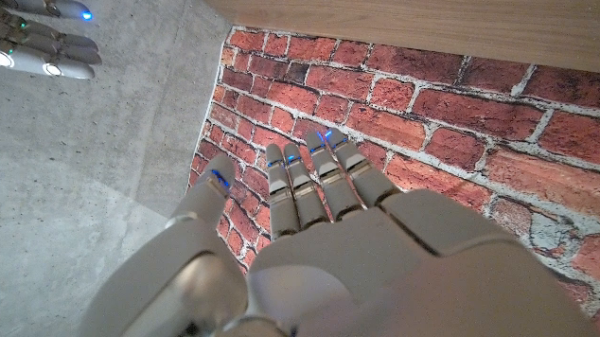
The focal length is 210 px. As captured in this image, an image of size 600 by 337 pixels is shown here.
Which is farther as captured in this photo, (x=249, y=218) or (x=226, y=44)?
(x=226, y=44)

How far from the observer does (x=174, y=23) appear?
738mm

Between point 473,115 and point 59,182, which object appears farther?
point 59,182

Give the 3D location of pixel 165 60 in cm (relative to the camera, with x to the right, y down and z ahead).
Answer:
(-49.0, -36.1, 76.7)

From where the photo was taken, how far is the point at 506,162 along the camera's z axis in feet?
1.243

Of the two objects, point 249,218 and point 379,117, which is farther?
point 249,218

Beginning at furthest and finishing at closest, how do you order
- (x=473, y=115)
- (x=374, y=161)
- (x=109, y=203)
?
(x=109, y=203), (x=374, y=161), (x=473, y=115)

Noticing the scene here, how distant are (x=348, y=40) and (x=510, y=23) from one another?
1.068 ft

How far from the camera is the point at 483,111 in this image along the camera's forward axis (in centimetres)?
40.5

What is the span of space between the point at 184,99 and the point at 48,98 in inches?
14.72

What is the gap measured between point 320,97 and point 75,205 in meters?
0.958

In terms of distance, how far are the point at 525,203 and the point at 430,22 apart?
0.324m

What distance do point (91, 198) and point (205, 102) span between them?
0.554 m

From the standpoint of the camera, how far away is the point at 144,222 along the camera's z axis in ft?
3.252

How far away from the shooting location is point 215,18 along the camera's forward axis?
825 mm

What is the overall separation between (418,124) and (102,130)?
3.212 ft

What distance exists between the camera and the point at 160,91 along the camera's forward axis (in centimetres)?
80.1

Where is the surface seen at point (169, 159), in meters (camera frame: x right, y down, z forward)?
(-0.585, -0.037, 0.941)

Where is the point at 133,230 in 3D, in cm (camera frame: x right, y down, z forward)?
(-77.8, 26.7, 96.9)

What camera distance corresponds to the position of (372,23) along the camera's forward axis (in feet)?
1.477

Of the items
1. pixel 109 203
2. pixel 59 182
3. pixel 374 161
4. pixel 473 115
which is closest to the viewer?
pixel 473 115

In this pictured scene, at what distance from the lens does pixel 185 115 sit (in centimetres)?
90.8

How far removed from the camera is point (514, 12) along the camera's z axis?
0.975 feet
